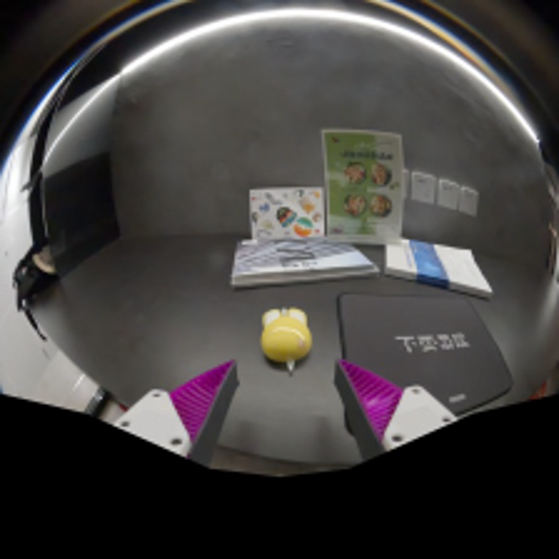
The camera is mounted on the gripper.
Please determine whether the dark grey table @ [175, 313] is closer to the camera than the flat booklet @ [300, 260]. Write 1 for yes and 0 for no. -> 1
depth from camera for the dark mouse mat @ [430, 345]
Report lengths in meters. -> 0.250 m
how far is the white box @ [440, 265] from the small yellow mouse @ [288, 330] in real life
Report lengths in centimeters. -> 43.2 cm
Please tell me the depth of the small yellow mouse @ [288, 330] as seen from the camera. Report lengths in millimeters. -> 249 mm
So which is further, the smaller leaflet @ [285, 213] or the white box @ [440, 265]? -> the smaller leaflet
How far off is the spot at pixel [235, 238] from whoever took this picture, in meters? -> 0.667 m
